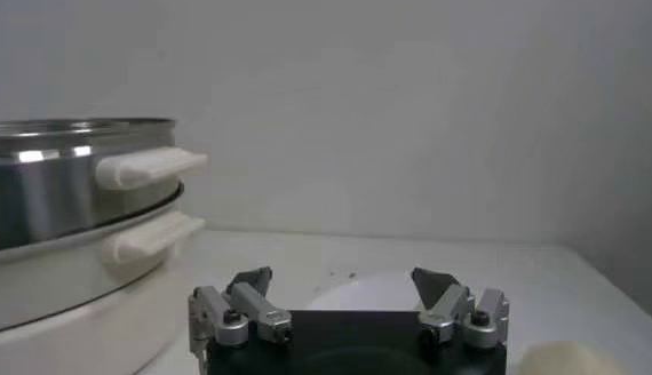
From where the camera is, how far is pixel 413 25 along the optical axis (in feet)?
1.810

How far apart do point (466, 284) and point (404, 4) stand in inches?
16.24

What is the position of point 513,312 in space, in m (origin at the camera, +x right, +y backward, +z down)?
(0.229, -0.455, 0.153)

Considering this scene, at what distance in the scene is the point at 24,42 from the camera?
0.756 metres

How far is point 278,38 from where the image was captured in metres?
0.613

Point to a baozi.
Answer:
(573, 369)

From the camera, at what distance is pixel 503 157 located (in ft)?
1.840

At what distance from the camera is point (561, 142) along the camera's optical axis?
537 millimetres

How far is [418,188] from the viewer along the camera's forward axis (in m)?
0.604

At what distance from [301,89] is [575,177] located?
1.441ft

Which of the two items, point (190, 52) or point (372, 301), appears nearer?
point (372, 301)

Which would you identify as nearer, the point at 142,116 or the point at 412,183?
the point at 412,183

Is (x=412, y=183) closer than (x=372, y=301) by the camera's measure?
No

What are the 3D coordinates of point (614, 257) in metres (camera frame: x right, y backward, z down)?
(0.433, -0.557, 0.105)

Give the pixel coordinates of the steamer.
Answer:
(58,226)

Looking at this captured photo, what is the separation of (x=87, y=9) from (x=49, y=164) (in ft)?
2.086

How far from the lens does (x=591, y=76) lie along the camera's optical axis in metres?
0.507

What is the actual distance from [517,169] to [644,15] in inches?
9.59

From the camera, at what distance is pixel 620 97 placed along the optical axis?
50.6 cm
